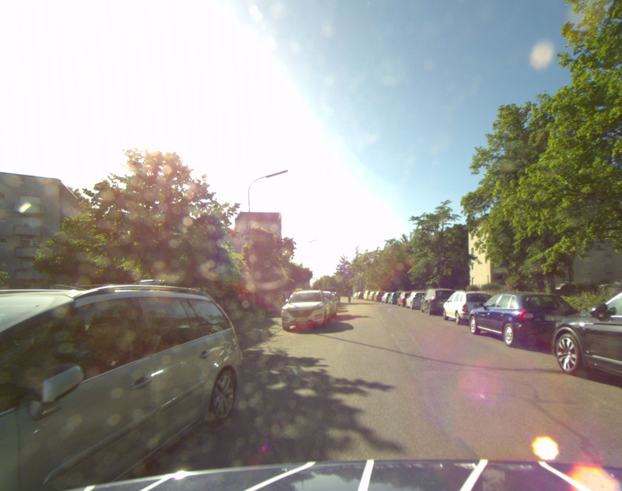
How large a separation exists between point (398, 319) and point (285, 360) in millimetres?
9553

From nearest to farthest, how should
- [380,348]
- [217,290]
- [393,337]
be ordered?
1. [380,348]
2. [393,337]
3. [217,290]

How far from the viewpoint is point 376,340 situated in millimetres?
9819

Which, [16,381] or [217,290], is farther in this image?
[217,290]

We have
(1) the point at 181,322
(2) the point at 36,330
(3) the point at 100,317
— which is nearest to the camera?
(2) the point at 36,330

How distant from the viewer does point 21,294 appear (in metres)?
48.2

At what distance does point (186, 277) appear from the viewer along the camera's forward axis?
56.9 feet

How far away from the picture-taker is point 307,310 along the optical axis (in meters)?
13.8

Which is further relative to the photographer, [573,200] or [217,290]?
[217,290]

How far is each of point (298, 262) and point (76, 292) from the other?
29427mm

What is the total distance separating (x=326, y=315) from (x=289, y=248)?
51.7 feet

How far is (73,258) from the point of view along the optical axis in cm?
3828

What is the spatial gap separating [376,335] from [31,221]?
54764 mm

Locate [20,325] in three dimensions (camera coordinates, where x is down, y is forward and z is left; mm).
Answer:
(575, 2644, 1941)

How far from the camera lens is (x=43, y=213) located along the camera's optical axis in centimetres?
5100

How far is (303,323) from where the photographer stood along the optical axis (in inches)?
537

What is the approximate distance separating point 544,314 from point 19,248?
58.3m

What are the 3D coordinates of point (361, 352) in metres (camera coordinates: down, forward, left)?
(2.82, 8.49, -1.37)

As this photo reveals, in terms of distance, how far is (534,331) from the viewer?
266 inches

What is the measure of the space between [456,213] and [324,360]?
40.2 metres

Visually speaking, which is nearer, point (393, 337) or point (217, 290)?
point (393, 337)

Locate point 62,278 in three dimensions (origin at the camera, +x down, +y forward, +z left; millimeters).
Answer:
(3687, 38516, 24163)

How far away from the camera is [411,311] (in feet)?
70.4
